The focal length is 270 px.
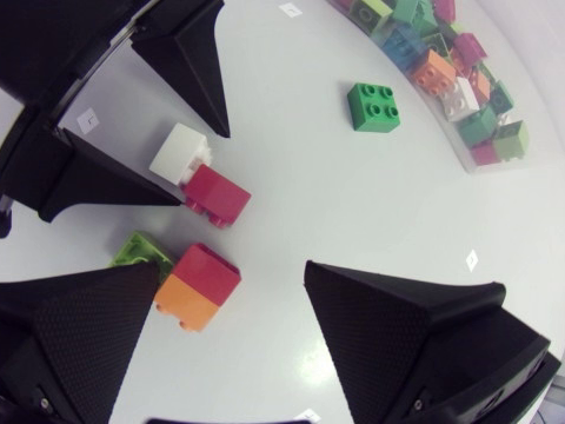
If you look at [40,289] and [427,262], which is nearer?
[40,289]

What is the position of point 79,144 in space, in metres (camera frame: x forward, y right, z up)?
(0.082, -0.080, 0.027)

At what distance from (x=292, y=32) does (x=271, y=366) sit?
258 mm

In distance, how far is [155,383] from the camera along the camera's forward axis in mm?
144

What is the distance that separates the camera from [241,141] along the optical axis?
6.77 inches

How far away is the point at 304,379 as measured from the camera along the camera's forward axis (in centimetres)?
16.5

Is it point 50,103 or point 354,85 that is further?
point 354,85

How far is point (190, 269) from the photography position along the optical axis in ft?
0.422

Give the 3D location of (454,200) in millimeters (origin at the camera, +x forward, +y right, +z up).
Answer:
(205, 157, 8)

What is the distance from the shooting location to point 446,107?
0.189 meters

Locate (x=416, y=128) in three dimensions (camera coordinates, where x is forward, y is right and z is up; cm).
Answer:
(20.3, 11.8, 6.8)

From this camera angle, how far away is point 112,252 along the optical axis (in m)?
0.148

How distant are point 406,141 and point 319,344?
0.549 feet

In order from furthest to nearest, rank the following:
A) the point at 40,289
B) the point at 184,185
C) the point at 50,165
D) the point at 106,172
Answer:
the point at 184,185, the point at 106,172, the point at 50,165, the point at 40,289

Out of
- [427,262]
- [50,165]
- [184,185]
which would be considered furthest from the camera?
[427,262]

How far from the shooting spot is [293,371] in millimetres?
164

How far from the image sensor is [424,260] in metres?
0.192

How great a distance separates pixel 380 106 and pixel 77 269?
0.244 metres

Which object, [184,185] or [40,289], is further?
[184,185]

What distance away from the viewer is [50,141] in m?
0.066

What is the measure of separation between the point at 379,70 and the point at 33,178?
0.252 m

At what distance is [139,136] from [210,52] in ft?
0.292

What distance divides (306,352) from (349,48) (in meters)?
0.243
